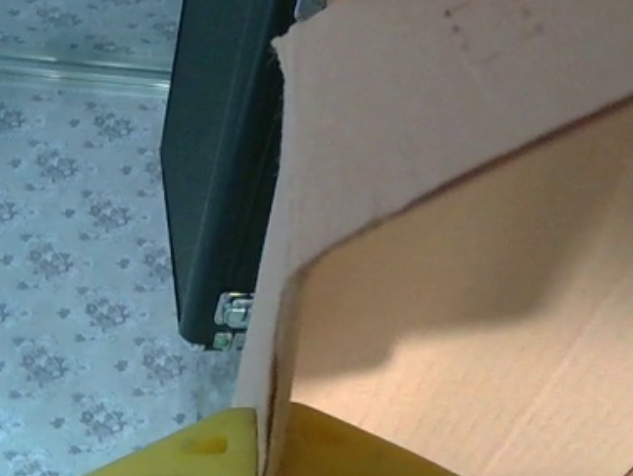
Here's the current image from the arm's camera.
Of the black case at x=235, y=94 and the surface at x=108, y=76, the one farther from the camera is the surface at x=108, y=76.
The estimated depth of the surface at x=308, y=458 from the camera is 78 millimeters.
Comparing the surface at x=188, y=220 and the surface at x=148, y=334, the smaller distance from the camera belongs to the surface at x=188, y=220.
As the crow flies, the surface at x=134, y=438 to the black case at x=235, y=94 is 527 millimeters.
